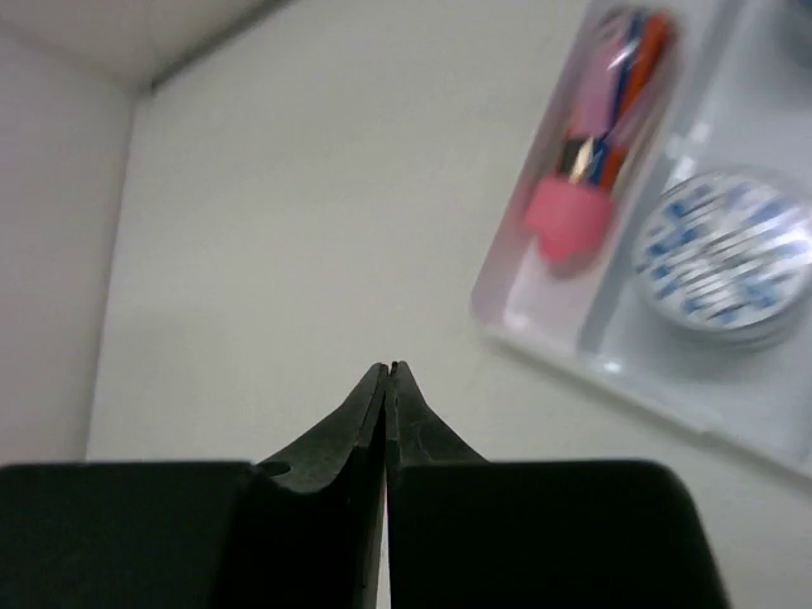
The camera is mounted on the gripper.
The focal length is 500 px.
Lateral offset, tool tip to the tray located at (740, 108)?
174 mm right, approximately.
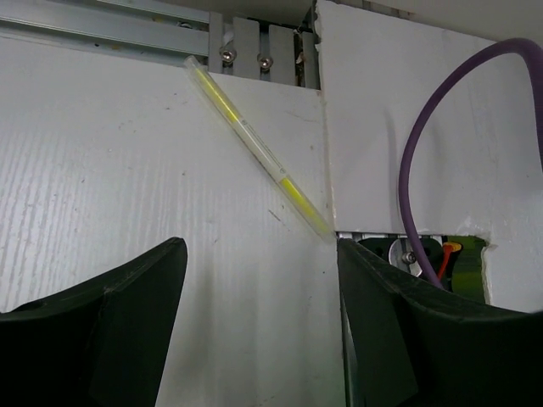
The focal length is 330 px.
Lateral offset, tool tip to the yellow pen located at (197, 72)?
43 mm left, approximately.
